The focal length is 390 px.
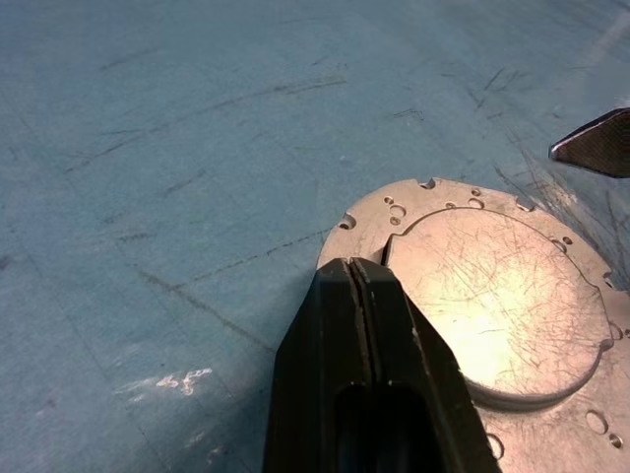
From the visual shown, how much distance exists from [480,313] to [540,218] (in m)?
0.056

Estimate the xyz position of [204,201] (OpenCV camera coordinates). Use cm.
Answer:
(-4.4, -1.4, 15.3)

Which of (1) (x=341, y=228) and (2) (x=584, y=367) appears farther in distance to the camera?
(1) (x=341, y=228)

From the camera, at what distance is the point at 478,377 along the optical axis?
3.74 inches

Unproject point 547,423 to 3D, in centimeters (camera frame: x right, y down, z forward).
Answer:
(5.7, 4.6, 9.5)

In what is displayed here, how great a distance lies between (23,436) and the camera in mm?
99

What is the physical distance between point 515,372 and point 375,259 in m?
0.048

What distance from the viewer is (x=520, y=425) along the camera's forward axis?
0.308 ft

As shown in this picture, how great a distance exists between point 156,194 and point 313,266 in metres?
0.068

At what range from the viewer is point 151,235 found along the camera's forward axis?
5.51 inches

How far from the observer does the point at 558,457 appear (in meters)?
0.091

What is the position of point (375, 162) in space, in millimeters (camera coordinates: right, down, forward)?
(29, -37, 188)

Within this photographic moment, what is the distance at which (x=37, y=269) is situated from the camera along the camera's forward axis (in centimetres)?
12.5

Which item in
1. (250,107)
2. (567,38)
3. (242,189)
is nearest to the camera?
(242,189)

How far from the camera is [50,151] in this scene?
0.507 ft

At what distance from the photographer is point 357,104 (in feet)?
0.703

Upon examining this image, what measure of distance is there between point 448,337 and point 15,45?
236mm

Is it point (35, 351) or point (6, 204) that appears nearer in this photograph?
point (35, 351)

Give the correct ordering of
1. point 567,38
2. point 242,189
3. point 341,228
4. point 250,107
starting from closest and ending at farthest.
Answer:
1. point 341,228
2. point 242,189
3. point 250,107
4. point 567,38

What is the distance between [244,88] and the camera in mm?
204

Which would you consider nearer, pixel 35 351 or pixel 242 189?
pixel 35 351

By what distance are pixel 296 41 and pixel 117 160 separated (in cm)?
14.4

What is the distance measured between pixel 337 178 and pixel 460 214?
0.063 meters
